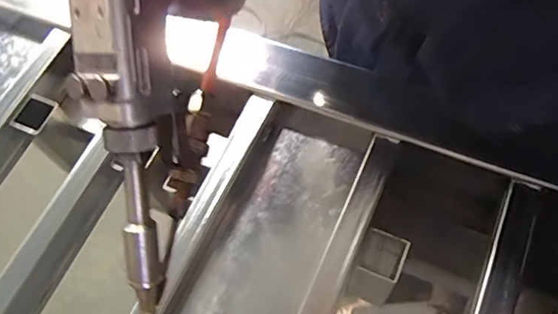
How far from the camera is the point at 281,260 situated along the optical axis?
1.125 ft

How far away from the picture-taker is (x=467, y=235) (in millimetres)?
363

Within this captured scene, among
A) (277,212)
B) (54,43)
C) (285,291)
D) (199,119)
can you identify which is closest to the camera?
(199,119)

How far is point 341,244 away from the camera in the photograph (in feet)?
1.077

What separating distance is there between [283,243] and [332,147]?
0.273 ft

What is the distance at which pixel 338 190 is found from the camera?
36.1 centimetres

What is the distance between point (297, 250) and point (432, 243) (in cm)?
10.3

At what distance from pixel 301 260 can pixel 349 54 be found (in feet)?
0.688

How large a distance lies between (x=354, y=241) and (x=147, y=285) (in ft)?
0.453

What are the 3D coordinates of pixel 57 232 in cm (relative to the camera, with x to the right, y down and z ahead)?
(-16.1, 5.5, 35.3)

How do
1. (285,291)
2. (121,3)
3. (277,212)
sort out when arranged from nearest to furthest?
(121,3) → (285,291) → (277,212)

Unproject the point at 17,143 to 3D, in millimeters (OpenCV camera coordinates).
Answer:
(-224, -11, 418)

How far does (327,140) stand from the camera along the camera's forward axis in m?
0.379

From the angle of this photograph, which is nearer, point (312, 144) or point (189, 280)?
point (189, 280)

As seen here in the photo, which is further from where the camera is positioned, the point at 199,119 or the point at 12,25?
the point at 12,25

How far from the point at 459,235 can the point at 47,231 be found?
302 mm

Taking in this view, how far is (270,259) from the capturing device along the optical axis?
13.59 inches

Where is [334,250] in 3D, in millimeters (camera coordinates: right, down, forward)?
(37, 63, 328)

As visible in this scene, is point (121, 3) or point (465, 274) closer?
point (121, 3)

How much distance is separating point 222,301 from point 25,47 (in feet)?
1.001

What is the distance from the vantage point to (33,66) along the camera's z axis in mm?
422

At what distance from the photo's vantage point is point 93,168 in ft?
1.218

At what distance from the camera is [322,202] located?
0.359 metres
